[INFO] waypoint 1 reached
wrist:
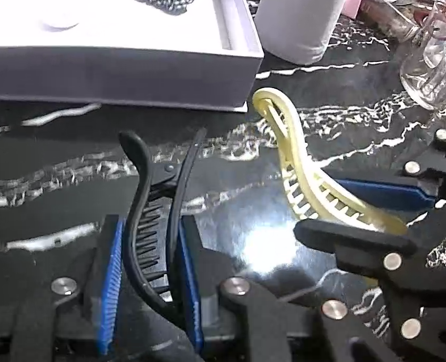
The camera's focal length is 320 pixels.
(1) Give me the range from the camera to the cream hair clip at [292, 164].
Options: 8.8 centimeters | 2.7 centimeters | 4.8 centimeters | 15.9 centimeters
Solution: 15.9 centimeters
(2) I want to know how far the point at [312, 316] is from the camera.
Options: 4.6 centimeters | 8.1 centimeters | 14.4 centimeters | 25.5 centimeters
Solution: 8.1 centimeters
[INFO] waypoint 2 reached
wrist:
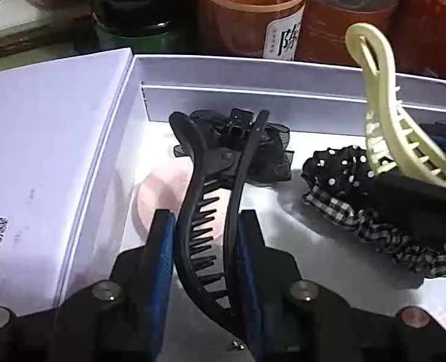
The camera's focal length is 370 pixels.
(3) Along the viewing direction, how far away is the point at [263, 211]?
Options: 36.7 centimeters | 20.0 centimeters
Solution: 20.0 centimeters
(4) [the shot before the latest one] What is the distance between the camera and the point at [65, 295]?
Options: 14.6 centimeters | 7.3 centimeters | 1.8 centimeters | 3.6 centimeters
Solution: 7.3 centimeters
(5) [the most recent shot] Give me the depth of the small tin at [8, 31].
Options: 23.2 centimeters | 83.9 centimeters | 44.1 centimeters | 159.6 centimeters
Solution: 23.2 centimeters
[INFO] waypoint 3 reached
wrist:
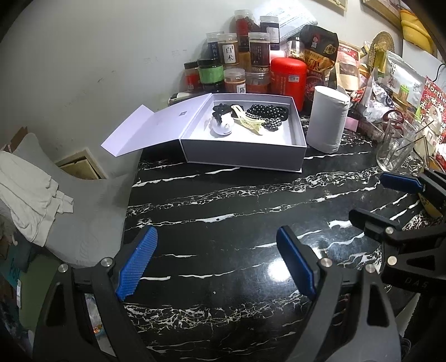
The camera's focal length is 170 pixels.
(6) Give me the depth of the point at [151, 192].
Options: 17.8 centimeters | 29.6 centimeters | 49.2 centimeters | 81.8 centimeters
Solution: 29.6 centimeters
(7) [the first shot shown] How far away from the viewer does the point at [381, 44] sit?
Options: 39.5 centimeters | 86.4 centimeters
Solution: 39.5 centimeters
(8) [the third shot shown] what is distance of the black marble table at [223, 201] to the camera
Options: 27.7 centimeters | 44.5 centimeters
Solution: 27.7 centimeters
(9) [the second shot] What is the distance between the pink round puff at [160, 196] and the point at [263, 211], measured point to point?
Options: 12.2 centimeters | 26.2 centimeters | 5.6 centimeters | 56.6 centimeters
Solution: 5.6 centimeters
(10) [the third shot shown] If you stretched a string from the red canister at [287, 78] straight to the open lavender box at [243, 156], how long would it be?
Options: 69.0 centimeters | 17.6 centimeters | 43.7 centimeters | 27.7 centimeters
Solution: 27.7 centimeters
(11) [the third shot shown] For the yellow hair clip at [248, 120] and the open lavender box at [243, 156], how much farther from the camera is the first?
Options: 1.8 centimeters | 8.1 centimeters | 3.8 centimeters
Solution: 8.1 centimeters
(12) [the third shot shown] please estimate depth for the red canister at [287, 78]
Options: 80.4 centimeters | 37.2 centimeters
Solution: 37.2 centimeters
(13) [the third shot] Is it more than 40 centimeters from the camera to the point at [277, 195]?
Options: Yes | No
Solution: No
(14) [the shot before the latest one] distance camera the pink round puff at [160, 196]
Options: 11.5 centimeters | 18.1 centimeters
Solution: 18.1 centimeters
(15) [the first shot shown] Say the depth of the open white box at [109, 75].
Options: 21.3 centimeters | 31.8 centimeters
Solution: 21.3 centimeters
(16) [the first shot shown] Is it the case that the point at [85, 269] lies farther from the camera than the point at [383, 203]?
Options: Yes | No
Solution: No
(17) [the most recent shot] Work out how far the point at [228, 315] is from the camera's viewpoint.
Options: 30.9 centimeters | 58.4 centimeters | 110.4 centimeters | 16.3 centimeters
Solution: 16.3 centimeters
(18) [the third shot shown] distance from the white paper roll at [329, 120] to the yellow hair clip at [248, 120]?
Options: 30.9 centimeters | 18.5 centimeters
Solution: 18.5 centimeters
